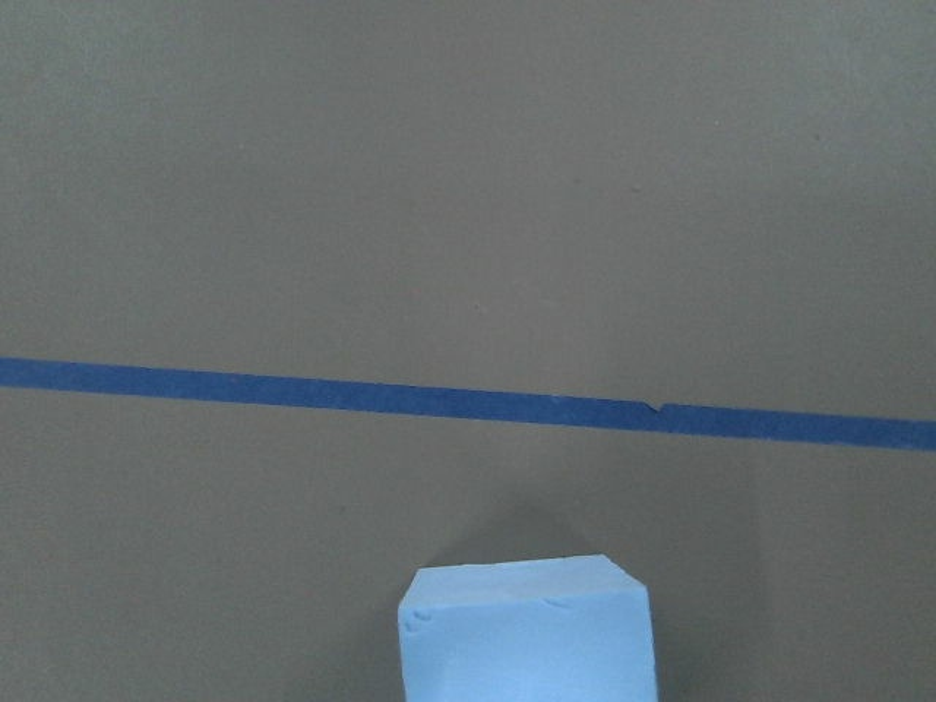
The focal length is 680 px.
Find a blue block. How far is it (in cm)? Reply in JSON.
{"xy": [553, 629], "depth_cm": 16.5}
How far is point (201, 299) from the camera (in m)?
0.240
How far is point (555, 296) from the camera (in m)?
0.239
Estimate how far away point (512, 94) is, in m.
0.250
